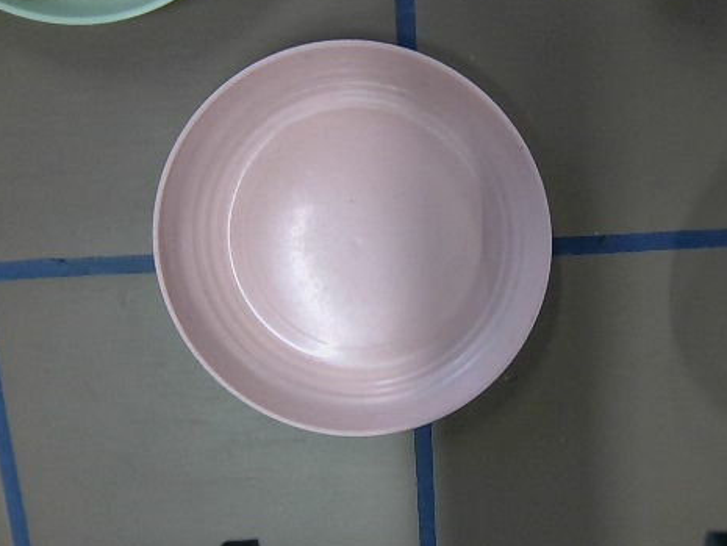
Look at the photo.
Find the depth of the spot at pixel (490, 144).
Options: 66.6 inches | 30.9 inches | 14.4 inches
14.4 inches
Compute the depth of the spot at pixel (602, 147) in camera coordinates.
Options: 7.8 inches | 25.9 inches | 14.2 inches | 4.3 inches
14.2 inches
Between the spot at pixel (490, 144) and the spot at pixel (174, 490), what's the distance?
Options: 15.7 inches | 10.4 inches
10.4 inches
What is the depth value of the spot at pixel (616, 413)?
Options: 131.3 inches | 64.3 inches | 31.5 inches | 15.4 inches
15.4 inches
Give me the range from the camera to the spot at pixel (560, 154).
Options: 8.8 inches | 3.3 inches | 14.3 inches | 5.4 inches
14.3 inches
How far away does the spot at pixel (135, 396) sit from the point where this was shot?
Options: 100.3 inches | 54.6 inches | 29.8 inches | 16.2 inches
16.2 inches
Can you tell how far the spot at pixel (701, 445) is from the camera?
Options: 5.4 inches | 15.4 inches | 26.0 inches | 9.1 inches
15.4 inches
